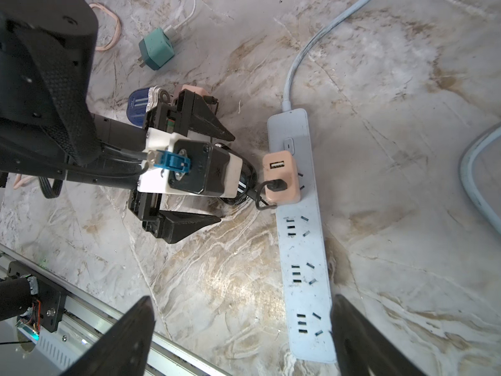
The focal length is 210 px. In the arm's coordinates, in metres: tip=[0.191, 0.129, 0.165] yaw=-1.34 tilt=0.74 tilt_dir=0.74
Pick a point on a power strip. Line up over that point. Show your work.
Power strip: at (301, 261)
Going straight down, the gripper lands at: (295, 263)
Offset right in the image ≈ 0.006 m
Offset up in the image ≈ 0.002 m
Image right, in the arm's axes = (cos(yaw), sin(yaw)) = (cos(-1.34), sin(-1.34)) = (0.229, -0.973)
Image up, in the arm's axes = (-sin(yaw), cos(yaw)) = (0.973, 0.229)
Move = offset right · image right + offset up · image up = 0.006 · (0.229, -0.973) + 0.002 · (0.973, 0.229) = (0.003, -0.005) m
Goal = tip + move = (0.191, 0.129) + (0.003, -0.005) = (0.194, 0.124) m
Distance to move = √(0.003² + (-0.005)²) = 0.006 m
Lined up to begin with (within 0.02 m)? 0.006 < 0.02, so yes
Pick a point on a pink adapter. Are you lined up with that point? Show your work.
Pink adapter: at (281, 175)
Going straight down, the gripper lands at: (295, 263)
Offset right in the image ≈ 0.000 m
Offset up in the image ≈ 0.072 m
Image right, in the arm's axes = (cos(yaw), sin(yaw)) = (cos(-1.34), sin(-1.34)) = (0.229, -0.973)
Image up, in the arm's axes = (-sin(yaw), cos(yaw)) = (0.973, 0.229)
Move = offset right · image right + offset up · image up = 0.000 · (0.229, -0.973) + 0.072 · (0.973, 0.229) = (0.070, 0.016) m
Goal = tip + move = (0.191, 0.129) + (0.070, 0.016) = (0.261, 0.145) m
Distance to move = √(0.070² + 0.016²) = 0.072 m
Lined up (within 0.02 m)? 0.072 ≥ 0.02, so no
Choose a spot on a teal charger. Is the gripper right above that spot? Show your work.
Teal charger: at (156, 48)
Going straight down, the gripper lands at: (295, 263)
Offset right in the image ≈ -0.199 m
Offset up in the image ≈ 0.284 m
Image right, in the arm's axes = (cos(yaw), sin(yaw)) = (cos(-1.34), sin(-1.34)) = (0.229, -0.973)
Image up, in the arm's axes = (-sin(yaw), cos(yaw)) = (0.973, 0.229)
Move = offset right · image right + offset up · image up = -0.199 · (0.229, -0.973) + 0.284 · (0.973, 0.229) = (0.231, 0.259) m
Goal = tip + move = (0.191, 0.129) + (0.231, 0.259) = (0.422, 0.388) m
Distance to move = √(0.231² + 0.259²) = 0.347 m
Lined up (within 0.02 m)? 0.347 ≥ 0.02, so no
